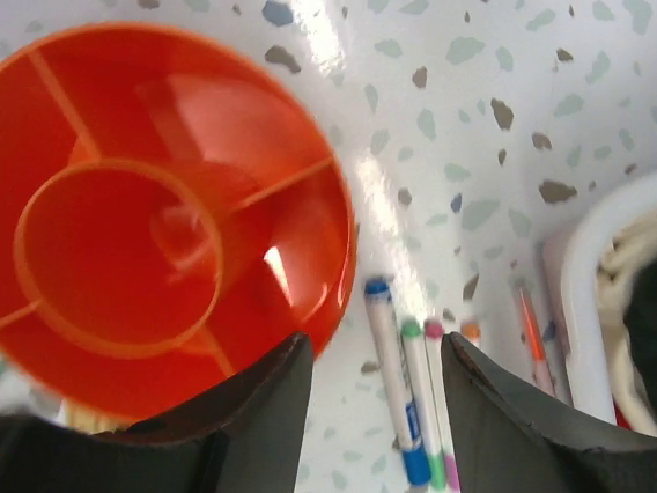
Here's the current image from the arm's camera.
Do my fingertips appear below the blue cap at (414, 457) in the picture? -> No.
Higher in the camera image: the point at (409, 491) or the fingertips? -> In the camera image, the fingertips appear higher than the point at (409, 491).
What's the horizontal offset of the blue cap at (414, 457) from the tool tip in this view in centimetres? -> Should be 2.5 cm to the right.
